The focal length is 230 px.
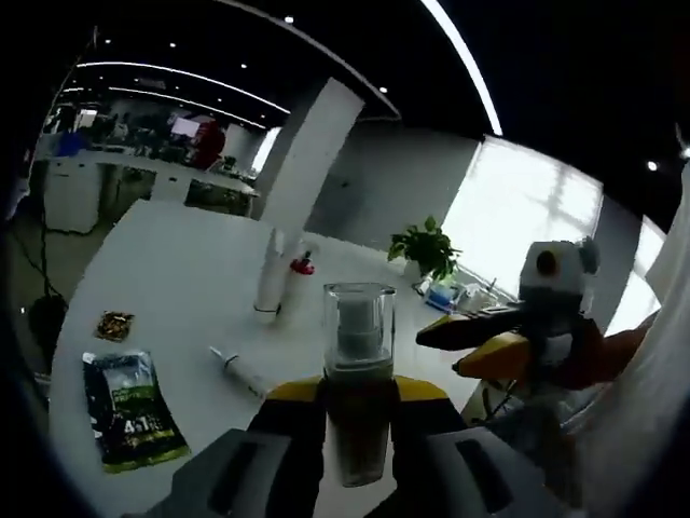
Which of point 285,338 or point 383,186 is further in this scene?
point 383,186

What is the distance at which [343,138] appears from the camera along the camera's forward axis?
2712mm

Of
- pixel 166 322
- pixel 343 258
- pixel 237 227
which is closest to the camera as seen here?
pixel 166 322

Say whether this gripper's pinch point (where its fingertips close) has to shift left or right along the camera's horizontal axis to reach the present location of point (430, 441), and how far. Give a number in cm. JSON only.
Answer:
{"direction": "right", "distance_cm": 2.4}

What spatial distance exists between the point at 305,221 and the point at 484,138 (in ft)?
8.849

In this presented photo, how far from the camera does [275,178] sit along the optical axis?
97.55 inches

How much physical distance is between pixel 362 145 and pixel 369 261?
9.482 feet

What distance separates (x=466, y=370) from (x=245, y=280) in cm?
51.8

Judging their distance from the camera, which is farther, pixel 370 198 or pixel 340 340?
pixel 370 198

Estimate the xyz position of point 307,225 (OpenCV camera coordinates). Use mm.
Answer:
(-840, -846, 3869)

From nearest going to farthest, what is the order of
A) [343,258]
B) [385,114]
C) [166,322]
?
[166,322] < [343,258] < [385,114]

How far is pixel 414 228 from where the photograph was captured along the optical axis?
4.298ft

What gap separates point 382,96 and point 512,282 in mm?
2870

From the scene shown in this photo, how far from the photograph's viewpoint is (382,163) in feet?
10.205

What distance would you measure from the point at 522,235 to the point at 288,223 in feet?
9.404

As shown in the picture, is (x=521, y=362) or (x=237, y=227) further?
(x=237, y=227)

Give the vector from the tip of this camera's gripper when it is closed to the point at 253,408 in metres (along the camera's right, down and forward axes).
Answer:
(-0.123, 0.116, 0.101)

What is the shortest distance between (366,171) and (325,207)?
0.923 m

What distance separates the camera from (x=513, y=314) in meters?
0.160

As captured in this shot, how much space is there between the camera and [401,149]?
9.634 ft

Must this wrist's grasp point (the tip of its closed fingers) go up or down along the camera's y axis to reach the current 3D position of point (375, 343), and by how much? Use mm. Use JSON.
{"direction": "up", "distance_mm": 22}

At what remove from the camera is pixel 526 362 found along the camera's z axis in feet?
0.344

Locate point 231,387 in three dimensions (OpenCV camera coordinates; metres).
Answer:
(-0.160, 0.147, 0.235)

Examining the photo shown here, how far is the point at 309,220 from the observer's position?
12.607 feet

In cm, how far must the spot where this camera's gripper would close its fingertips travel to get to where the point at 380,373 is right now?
3.8

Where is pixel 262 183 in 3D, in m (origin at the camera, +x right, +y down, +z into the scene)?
(-1.239, -1.186, 2.683)

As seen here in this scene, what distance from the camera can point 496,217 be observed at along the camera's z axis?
7.101 feet
